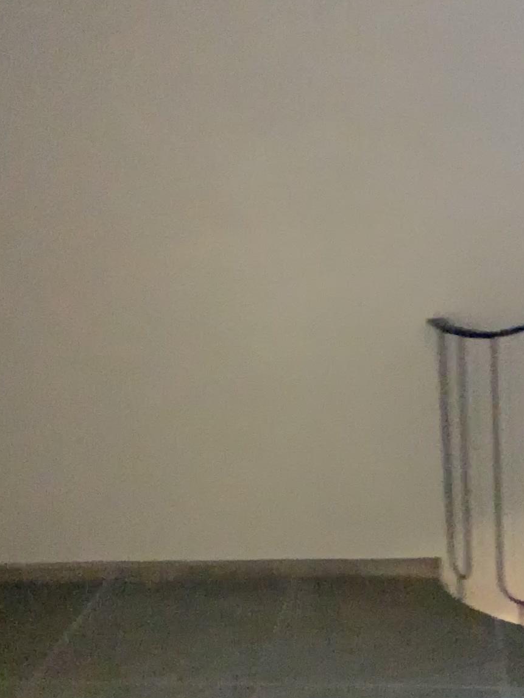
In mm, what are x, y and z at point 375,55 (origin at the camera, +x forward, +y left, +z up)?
(2949, -341, 878)

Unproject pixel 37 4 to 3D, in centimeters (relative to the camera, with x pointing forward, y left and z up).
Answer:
(309, 69, 105)

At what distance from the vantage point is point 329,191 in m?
3.05

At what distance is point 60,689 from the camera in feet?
8.91

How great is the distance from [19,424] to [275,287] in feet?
3.38

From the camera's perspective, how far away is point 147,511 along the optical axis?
11.1 ft

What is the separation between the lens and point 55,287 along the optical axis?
3.28m

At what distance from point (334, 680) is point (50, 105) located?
1970mm

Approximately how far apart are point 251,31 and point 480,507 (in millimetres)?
1675

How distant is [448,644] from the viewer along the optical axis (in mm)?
2792

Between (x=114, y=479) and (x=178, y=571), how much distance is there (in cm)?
39

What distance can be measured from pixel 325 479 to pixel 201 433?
448mm

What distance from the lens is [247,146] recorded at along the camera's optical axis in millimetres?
3073

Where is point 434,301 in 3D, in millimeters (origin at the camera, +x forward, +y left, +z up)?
(3067, -549, 151)

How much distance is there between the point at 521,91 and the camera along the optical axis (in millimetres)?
2891

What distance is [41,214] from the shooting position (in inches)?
127

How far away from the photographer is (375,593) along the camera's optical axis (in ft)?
10.4
